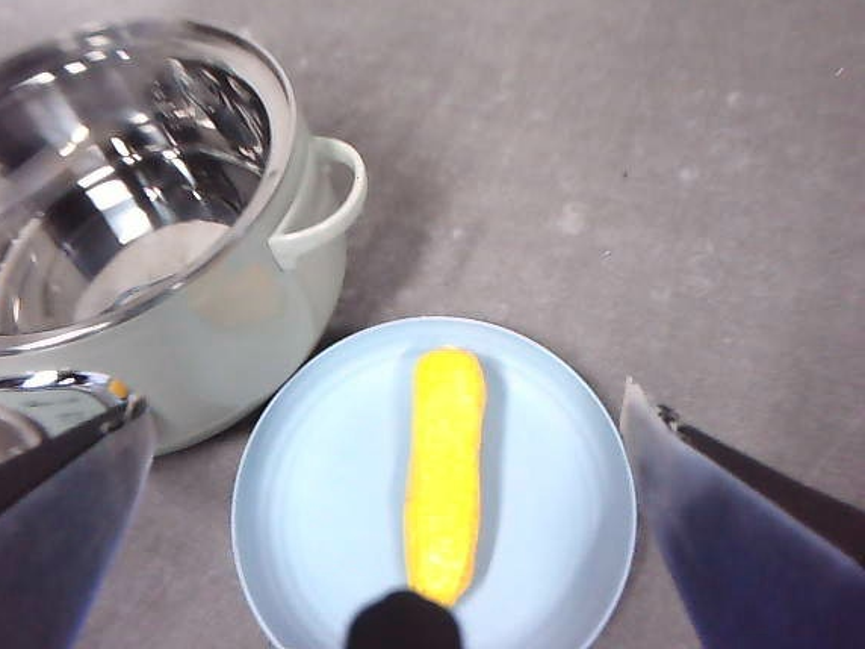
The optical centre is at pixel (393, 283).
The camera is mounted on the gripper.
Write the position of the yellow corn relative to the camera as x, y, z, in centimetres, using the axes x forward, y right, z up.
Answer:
(35.2, 2.9, -5.2)
